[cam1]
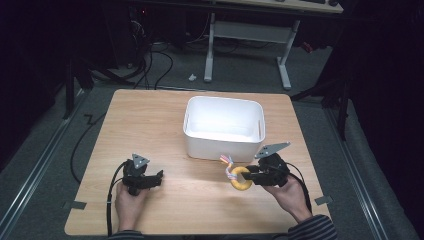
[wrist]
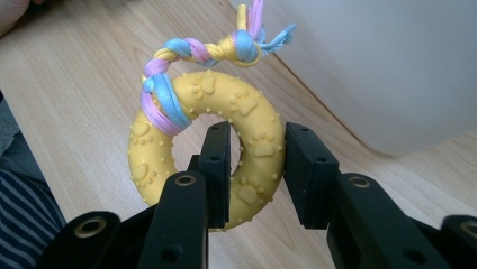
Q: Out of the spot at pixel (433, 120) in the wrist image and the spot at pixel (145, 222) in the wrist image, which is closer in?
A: the spot at pixel (145, 222) in the wrist image
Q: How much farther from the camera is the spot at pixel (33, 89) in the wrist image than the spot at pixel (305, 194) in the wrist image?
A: 180 millimetres
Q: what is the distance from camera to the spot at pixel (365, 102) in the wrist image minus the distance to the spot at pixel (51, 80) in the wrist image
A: -88 millimetres
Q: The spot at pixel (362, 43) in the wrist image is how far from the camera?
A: 145 millimetres
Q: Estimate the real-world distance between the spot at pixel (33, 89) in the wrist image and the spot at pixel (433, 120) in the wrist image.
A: 353 millimetres
